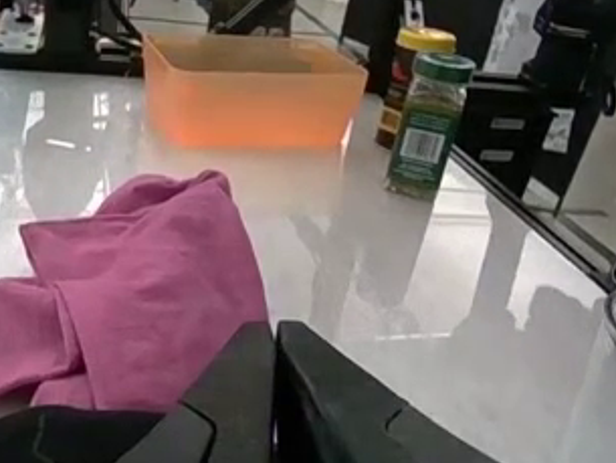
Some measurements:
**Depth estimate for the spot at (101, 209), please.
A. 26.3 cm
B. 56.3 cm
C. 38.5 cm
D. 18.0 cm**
C.

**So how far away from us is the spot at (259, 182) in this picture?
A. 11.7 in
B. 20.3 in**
B.

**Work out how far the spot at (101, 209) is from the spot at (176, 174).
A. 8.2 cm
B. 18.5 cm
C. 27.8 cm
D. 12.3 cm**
D.

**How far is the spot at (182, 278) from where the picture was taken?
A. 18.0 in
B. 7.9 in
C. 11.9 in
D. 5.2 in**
C.

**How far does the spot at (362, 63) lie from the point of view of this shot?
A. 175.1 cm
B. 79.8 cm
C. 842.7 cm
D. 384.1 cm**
B.

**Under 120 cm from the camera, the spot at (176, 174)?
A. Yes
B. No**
A.

